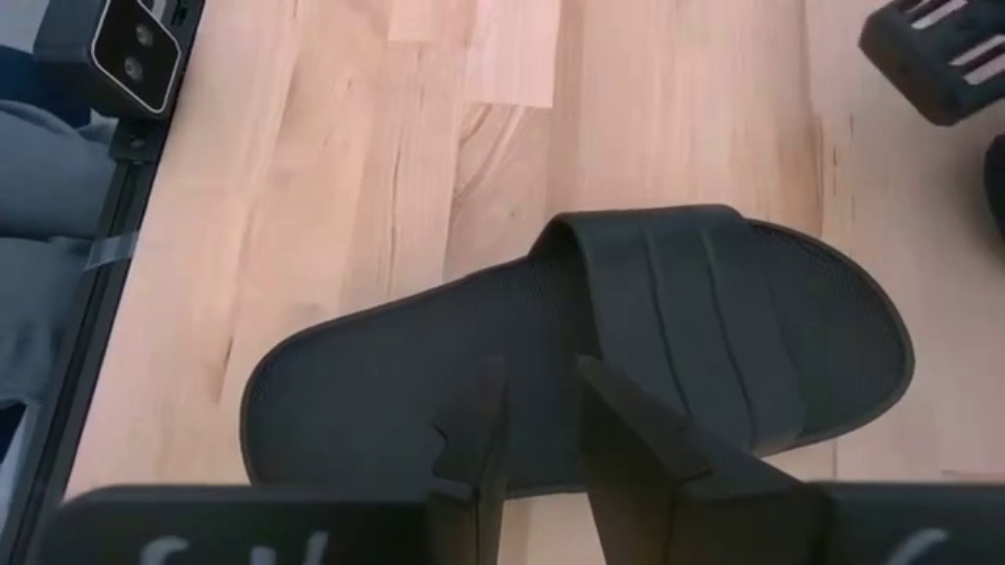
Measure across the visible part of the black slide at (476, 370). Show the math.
Real size ≈ 26.4 cm
Opposite edges: (242, 415), (882, 293)
Size in pixels = √((882 − 242)² + (415 − 293)²) = 652 px
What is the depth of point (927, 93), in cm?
19.0
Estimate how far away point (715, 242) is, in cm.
18.9
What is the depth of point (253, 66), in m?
0.272
